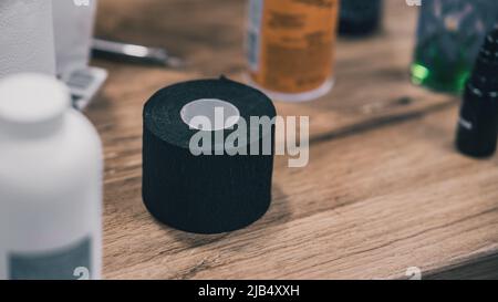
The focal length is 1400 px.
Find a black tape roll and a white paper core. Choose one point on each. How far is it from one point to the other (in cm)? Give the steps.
Black tape roll: at (205, 175), depth ≈ 68.3 cm
White paper core: at (210, 114), depth ≈ 72.0 cm
Difference across the image ≈ 3.1 cm
Depth difference = 72.0 - 68.3 = 3.7 cm
Distance = √(difference across the image² + depth difference²) = √(3.1² + 3.7²) = 4.8 cm
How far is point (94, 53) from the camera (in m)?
0.857
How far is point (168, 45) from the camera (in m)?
0.879
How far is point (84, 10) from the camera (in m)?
0.790
